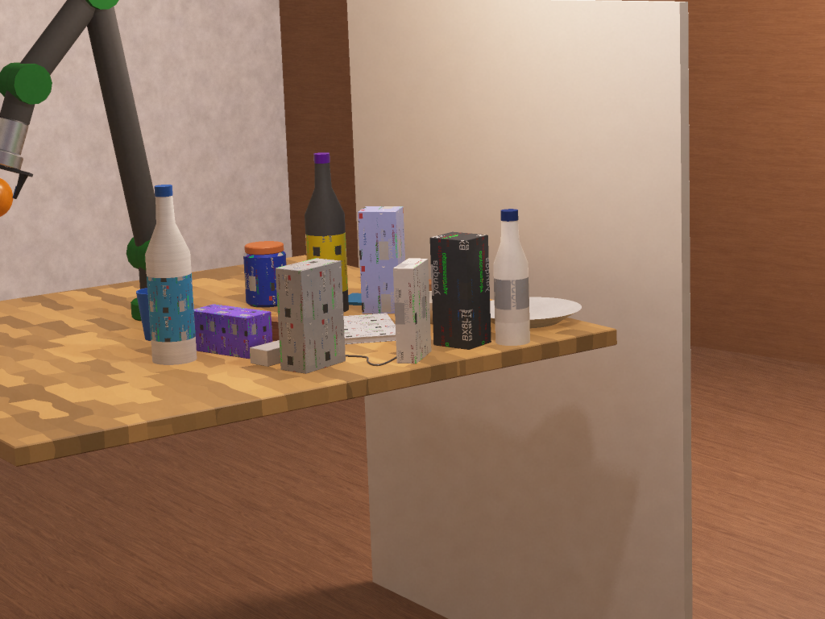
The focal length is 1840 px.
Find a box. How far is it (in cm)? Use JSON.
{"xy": [460, 290], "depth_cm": 313.2}
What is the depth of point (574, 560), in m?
3.712
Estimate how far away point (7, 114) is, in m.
3.278
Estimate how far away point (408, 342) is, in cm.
305.4
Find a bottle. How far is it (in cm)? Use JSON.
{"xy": [169, 287], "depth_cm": 309.1}
